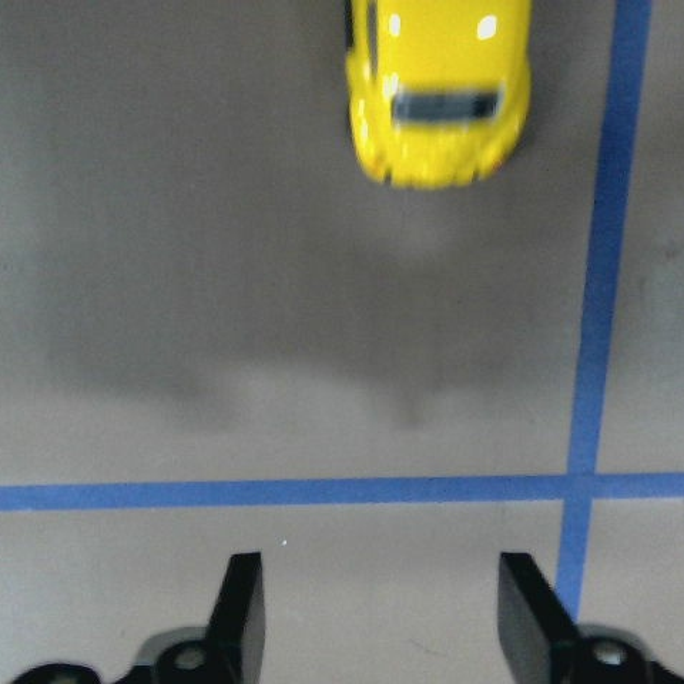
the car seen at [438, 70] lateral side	right
